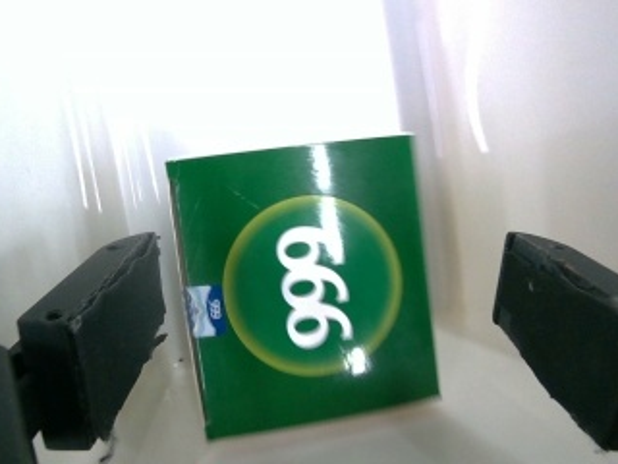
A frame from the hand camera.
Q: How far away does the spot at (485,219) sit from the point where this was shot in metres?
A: 0.218m
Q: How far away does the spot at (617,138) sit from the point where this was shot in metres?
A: 0.228m
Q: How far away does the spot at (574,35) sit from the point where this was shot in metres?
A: 0.222m
